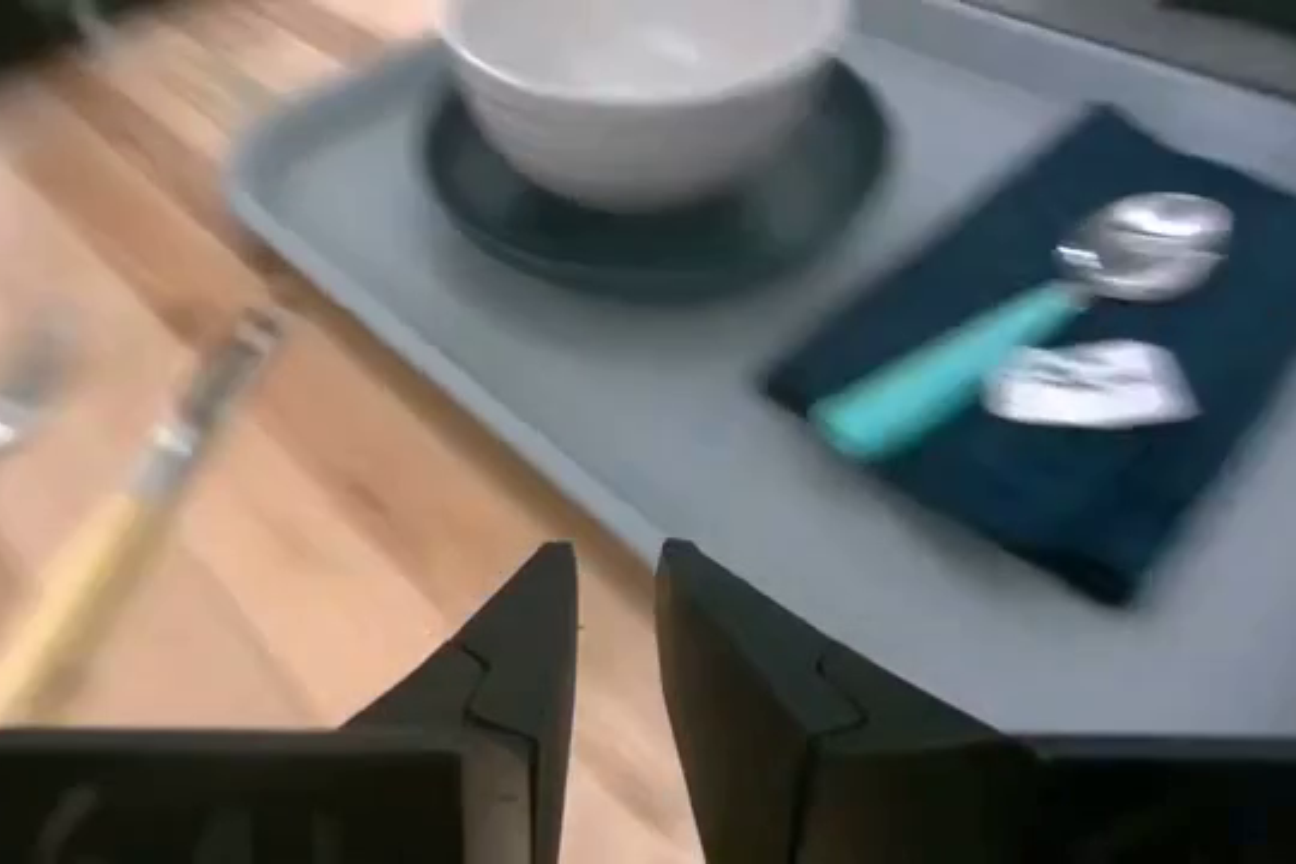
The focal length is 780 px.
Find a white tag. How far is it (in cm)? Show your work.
Position in the image: (1105, 385)
Edge pixels: (987, 385), (1186, 385)
Size in pixels = 1186 - 987 = 199 px
Actual size ≈ 6.8 cm
Distance = focal length × actual size / size in pixels = 780 × 6.8 / 199 = 26.7 cm
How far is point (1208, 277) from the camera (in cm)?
28.9
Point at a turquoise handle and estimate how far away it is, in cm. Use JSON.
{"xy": [903, 399], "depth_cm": 24.8}
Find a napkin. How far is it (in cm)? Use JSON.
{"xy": [1078, 495], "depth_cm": 23.4}
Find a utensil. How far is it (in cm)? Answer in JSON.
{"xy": [1143, 253], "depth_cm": 28.9}
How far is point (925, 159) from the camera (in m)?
0.358
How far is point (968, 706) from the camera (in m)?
0.206
